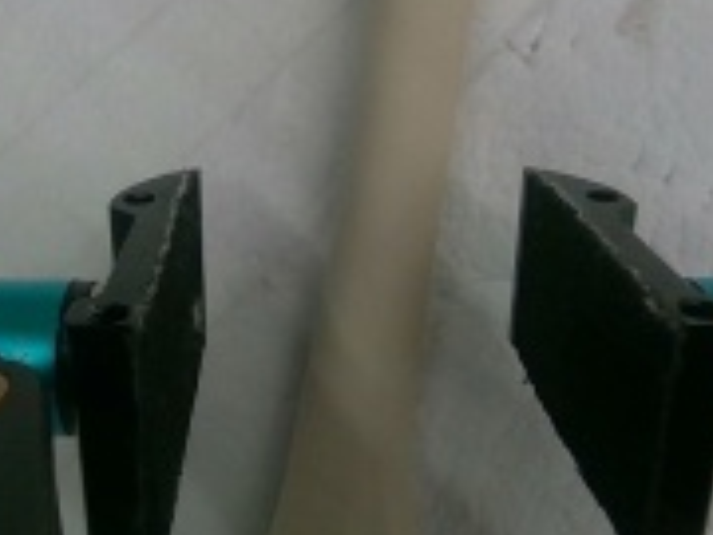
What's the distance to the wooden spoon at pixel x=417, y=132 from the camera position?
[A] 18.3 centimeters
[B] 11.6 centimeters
B
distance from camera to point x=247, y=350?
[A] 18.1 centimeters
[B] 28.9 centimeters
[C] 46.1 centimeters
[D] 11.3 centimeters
D
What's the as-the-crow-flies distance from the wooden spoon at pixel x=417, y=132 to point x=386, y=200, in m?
0.011 meters
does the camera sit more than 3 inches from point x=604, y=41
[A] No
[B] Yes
B
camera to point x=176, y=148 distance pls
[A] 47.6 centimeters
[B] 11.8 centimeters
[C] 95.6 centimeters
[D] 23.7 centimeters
B
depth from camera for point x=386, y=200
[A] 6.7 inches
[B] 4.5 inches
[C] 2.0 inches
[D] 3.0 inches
B
